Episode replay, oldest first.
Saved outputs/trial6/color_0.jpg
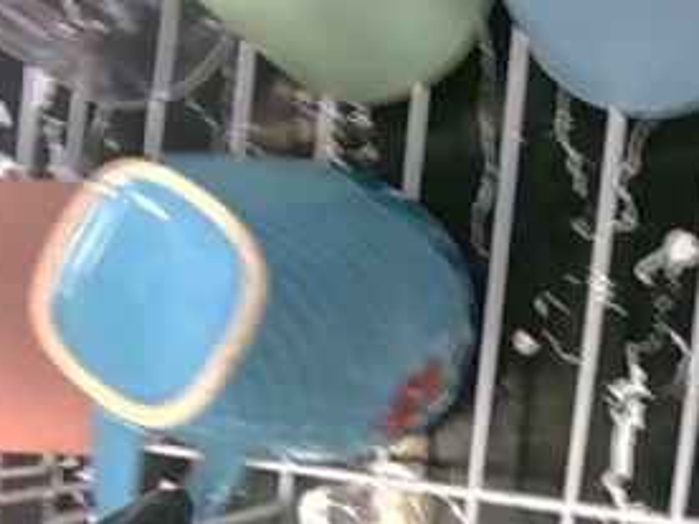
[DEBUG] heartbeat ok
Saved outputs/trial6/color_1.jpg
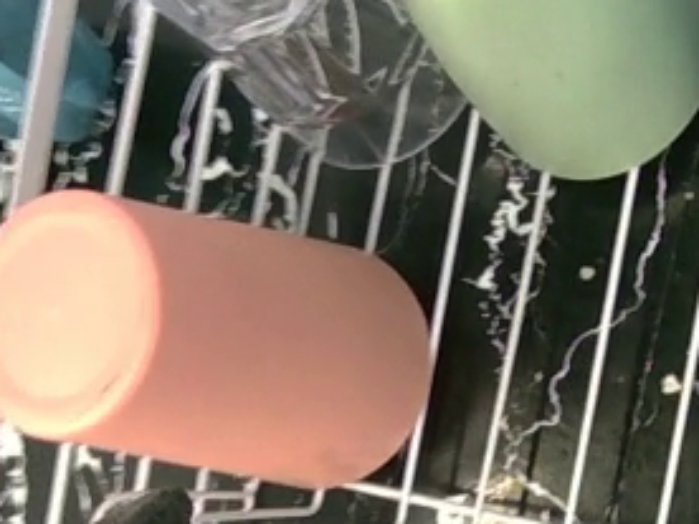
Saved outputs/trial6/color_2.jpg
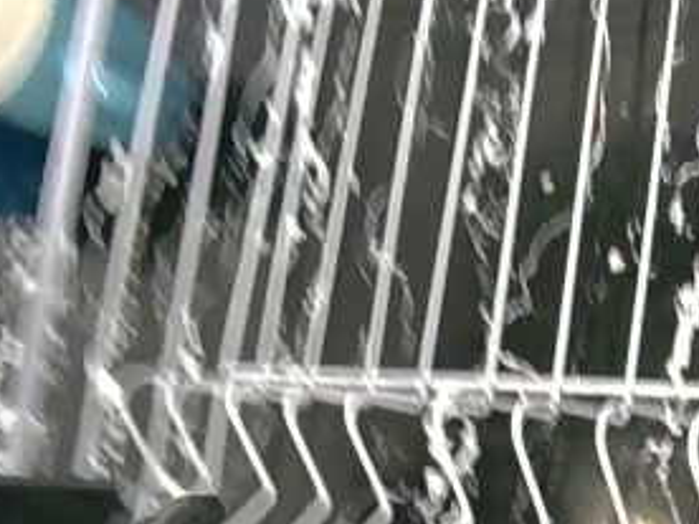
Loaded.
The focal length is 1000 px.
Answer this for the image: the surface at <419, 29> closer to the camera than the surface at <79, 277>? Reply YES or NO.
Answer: YES
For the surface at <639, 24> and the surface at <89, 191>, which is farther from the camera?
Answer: The surface at <89, 191>, it's more distant.
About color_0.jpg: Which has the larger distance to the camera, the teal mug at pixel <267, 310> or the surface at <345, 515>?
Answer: The surface at <345, 515>, by depth.
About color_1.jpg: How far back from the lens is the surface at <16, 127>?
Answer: Its depth is about 412 mm.
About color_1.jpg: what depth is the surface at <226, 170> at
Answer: Roughly 418 mm.
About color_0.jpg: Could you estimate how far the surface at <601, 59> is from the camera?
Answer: 244 mm, roughly.
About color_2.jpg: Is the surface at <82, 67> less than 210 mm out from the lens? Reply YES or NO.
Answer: NO
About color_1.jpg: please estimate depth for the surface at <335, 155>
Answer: Roughly 359 mm.
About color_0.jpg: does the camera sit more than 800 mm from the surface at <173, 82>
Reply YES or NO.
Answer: NO
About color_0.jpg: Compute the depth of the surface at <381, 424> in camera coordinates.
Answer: It's roughly 256 mm from the lens.
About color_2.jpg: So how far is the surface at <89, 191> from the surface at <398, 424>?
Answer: Somewhere around 262 mm.
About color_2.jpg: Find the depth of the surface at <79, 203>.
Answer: 603 mm, roughly.
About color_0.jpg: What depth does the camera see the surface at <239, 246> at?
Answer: Looks like 204 mm.
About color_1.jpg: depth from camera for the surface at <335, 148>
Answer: The surface at <335, 148> sits about 354 mm away.
